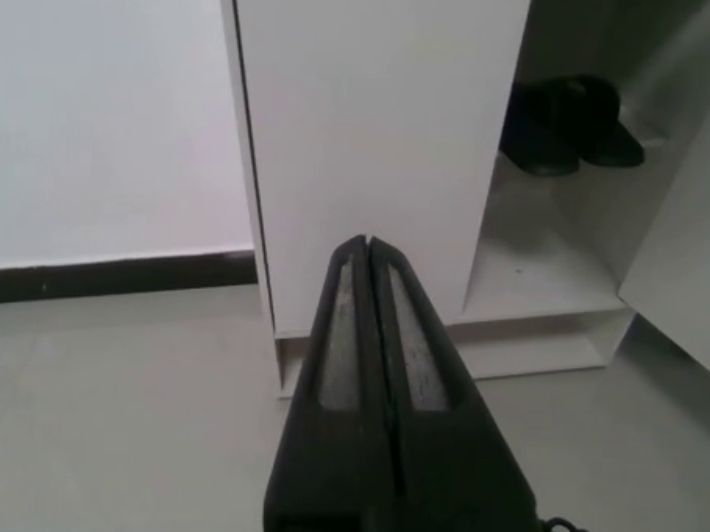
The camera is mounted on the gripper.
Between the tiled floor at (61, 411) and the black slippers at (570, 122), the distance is 0.67 m.
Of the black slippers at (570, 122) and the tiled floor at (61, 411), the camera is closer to the black slippers.
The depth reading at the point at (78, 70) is 0.56 m.
